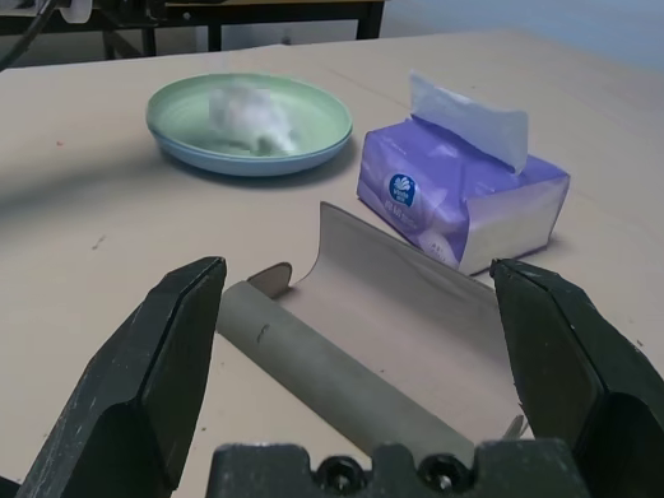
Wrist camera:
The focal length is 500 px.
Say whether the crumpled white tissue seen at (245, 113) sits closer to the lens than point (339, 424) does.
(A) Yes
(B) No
(B) No
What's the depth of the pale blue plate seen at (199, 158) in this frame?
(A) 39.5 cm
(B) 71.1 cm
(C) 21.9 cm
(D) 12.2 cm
(A) 39.5 cm
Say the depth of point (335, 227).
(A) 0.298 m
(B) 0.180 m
(A) 0.298 m
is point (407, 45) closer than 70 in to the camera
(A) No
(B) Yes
(B) Yes
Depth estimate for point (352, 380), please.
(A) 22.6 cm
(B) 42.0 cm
(A) 22.6 cm
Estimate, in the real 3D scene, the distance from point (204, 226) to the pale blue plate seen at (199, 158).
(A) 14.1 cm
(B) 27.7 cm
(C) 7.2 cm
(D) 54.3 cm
(C) 7.2 cm
